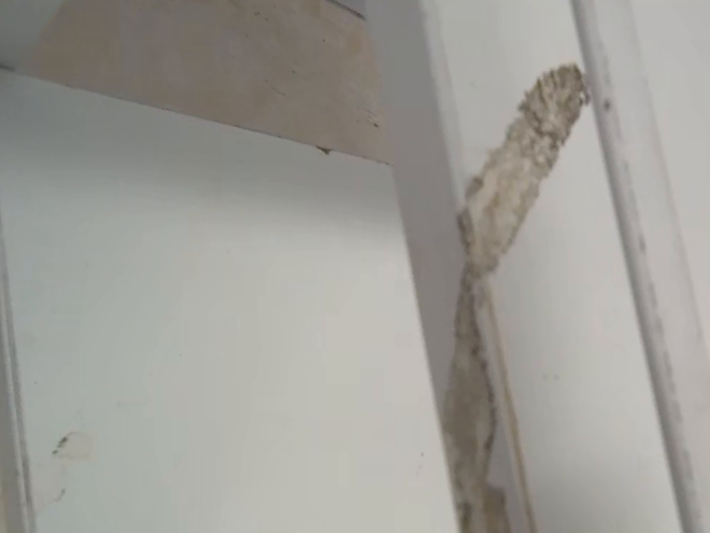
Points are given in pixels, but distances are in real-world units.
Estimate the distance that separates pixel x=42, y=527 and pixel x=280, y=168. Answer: Around 13.6 centimeters.
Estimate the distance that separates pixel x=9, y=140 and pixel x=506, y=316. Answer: Around 19.9 centimeters.
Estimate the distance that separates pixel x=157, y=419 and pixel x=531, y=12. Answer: Around 17.9 centimeters.
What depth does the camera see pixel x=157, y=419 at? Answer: Maybe 24.6 centimeters.
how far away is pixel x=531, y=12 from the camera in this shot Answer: I'd estimate 10.8 centimeters.
